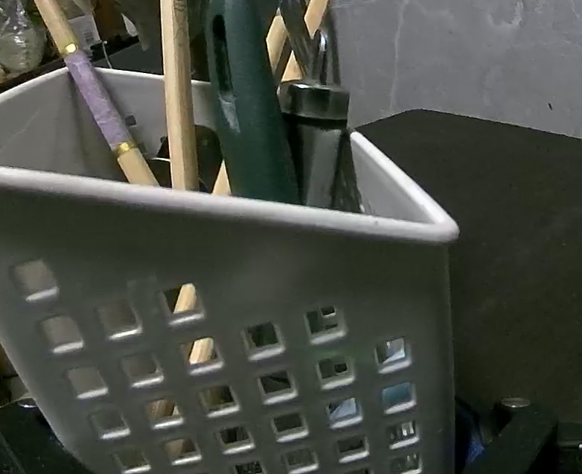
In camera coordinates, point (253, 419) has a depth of 90 mm.
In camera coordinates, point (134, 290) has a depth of 76 mm.
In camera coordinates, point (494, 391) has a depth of 234 mm.
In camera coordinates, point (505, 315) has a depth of 281 mm.
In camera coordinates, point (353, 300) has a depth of 82 mm.
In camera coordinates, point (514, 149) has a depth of 494 mm.
